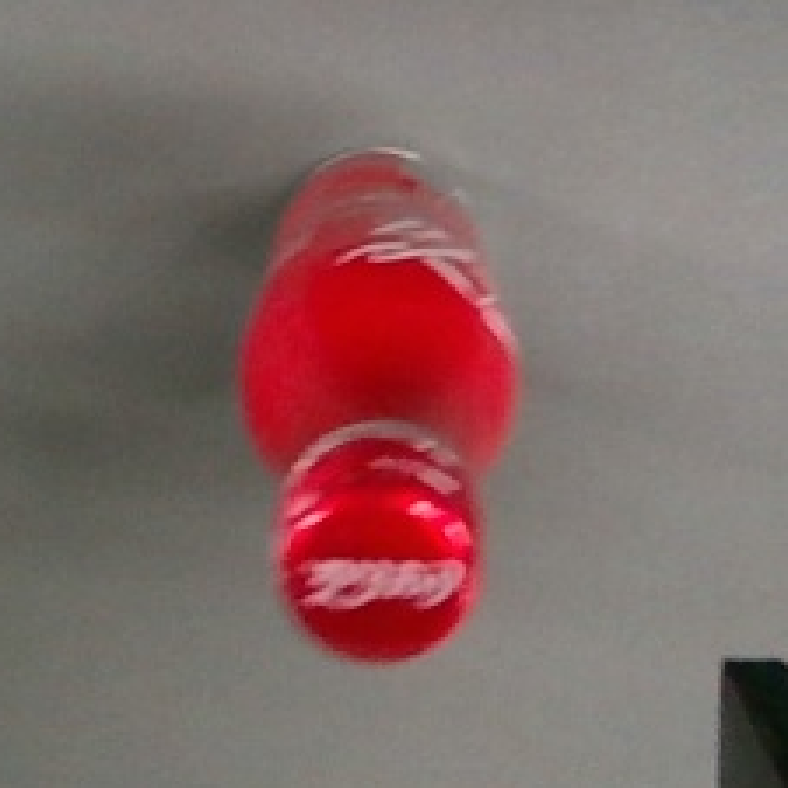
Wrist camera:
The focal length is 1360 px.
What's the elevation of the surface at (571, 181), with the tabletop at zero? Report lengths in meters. 0.000 m
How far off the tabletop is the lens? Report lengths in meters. 0.335 m
